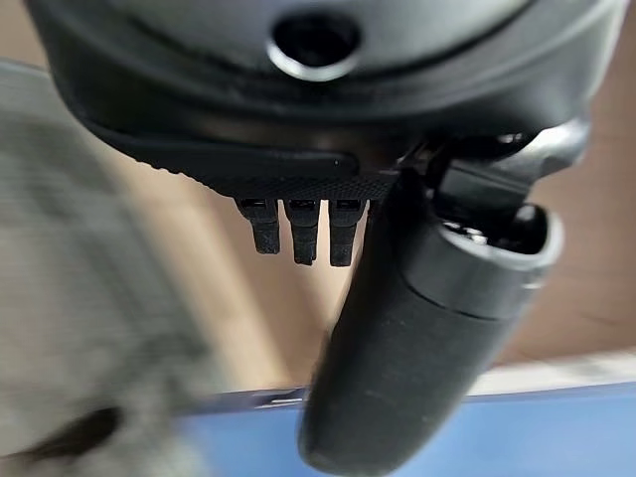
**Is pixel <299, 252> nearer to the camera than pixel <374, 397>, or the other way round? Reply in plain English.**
Between pixel <299, 252> and pixel <374, 397>, the nearer to the camera turns out to be pixel <374, 397>.

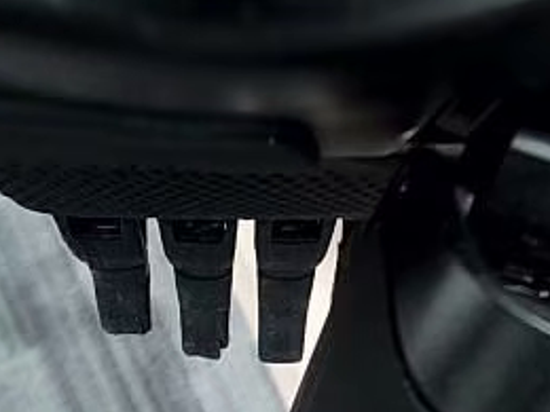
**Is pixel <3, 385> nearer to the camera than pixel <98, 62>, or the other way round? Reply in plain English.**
Between pixel <3, 385> and pixel <98, 62>, the nearer to the camera turns out to be pixel <98, 62>.

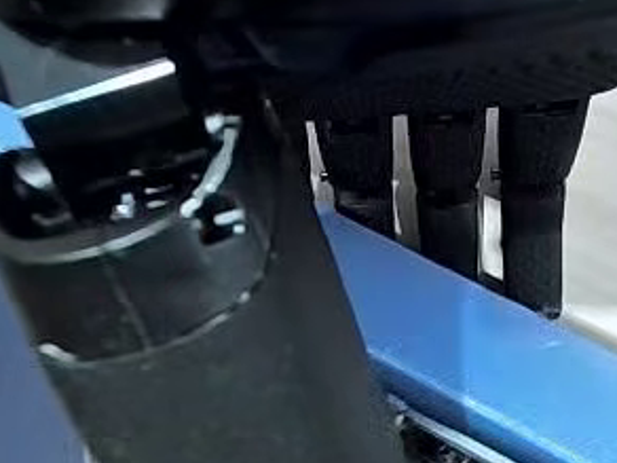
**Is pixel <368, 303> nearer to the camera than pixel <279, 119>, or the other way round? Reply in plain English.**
Between pixel <368, 303> and pixel <279, 119>, the nearer to the camera turns out to be pixel <279, 119>.

